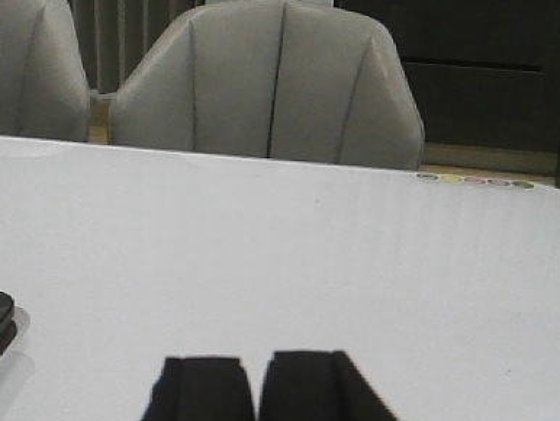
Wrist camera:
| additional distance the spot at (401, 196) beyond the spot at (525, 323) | 0.238m |
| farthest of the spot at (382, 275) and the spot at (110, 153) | the spot at (110, 153) |
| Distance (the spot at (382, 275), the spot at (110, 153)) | 0.396m |
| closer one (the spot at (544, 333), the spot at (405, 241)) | the spot at (544, 333) |
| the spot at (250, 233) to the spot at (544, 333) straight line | 0.263m |
